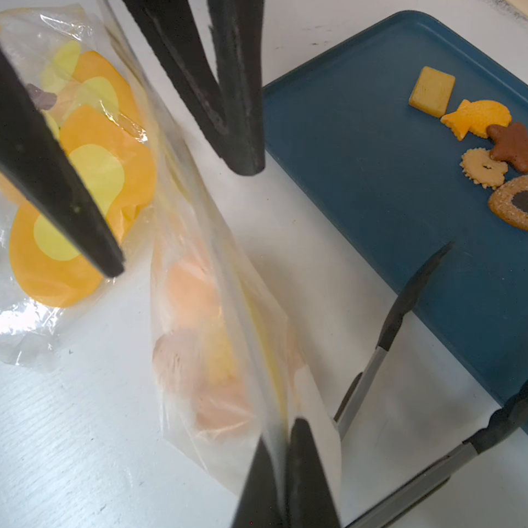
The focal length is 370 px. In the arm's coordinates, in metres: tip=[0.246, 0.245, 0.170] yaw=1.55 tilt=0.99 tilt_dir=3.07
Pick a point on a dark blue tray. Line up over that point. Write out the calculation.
Dark blue tray: pixel (371, 150)
Going straight down, the gripper lands at: (258, 454)
Error right in the picture ~ 0.096 m
Error up in the picture ~ 0.233 m
Picture right, in the arm's axes = (cos(yaw), sin(yaw)) = (cos(1.55), sin(1.55)) = (0.021, 1.000)
Picture up, in the arm's axes = (-sin(yaw), cos(yaw)) = (-1.000, 0.021)
Move = error right * picture right + error up * picture up = 0.096 * (0.021, 1.000) + 0.233 * (-1.000, 0.021) = (-0.231, 0.101) m
Target = tip + move = (0.246, 0.245) + (-0.231, 0.101) = (0.015, 0.346) m
Distance to move = sqrt((-0.231)**2 + 0.101**2) = 0.252 m
Lined up already (within 0.02 m)? 0.252 >= 0.02, so no
